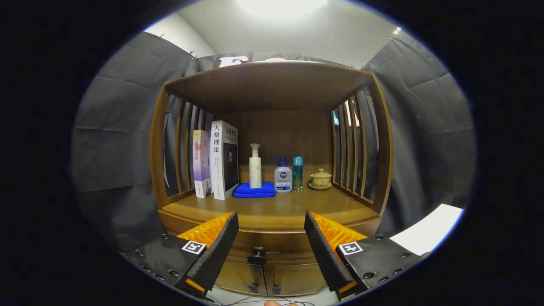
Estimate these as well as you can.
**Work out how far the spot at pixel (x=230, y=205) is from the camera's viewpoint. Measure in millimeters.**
The camera is separated from the spot at pixel (x=230, y=205) by 351 mm.

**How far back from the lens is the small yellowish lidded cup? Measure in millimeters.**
In camera coordinates, the small yellowish lidded cup has a depth of 480 mm.

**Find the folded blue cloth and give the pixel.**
(x=255, y=190)

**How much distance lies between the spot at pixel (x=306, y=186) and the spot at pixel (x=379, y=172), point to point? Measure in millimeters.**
Between the spot at pixel (x=306, y=186) and the spot at pixel (x=379, y=172), the distance is 339 mm.

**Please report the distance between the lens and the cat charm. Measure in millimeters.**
The camera can't see the cat charm from here.

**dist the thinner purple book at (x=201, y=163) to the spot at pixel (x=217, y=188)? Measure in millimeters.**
Measured point to point, the thinner purple book at (x=201, y=163) and the spot at pixel (x=217, y=188) are 98 mm apart.

